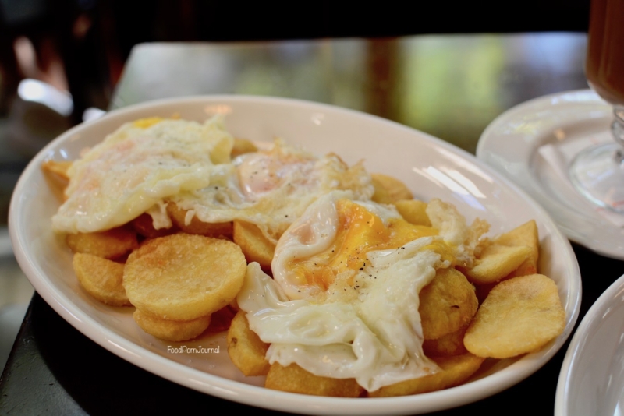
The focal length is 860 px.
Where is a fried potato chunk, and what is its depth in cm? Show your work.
Pixel: (184, 275)
Opposite edges: (123, 283), (245, 269)
Apparent size = sqrt((245 - 123)^2 + (283 - 269)^2) = 123 px
Actual size: about 5.2 cm
Distance from the camera = focal length * actual size / apparent size = 860 * 5.2 / 123 = 36.4 cm
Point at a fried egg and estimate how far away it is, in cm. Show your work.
Pixel: (348, 291)
Opposite edges: (262, 340), (460, 227)
Apparent size = sqrt((460 - 262)^2 + (340 - 227)^2) = 228 px
Actual size: about 9.3 cm
Distance from the camera = focal length * actual size / apparent size = 860 * 9.3 / 228 = 35.1 cm
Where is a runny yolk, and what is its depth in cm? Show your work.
Pixel: (360, 243)
Opposite edges: (290, 265), (435, 229)
Apparent size = sqrt((435 - 290)^2 + (265 - 229)^2) = 149 px
Actual size: about 6.5 cm
Distance from the camera = focal length * actual size / apparent size = 860 * 6.5 / 149 = 37.5 cm
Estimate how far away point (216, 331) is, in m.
0.366
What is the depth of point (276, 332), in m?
0.336
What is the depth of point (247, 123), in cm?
51.8
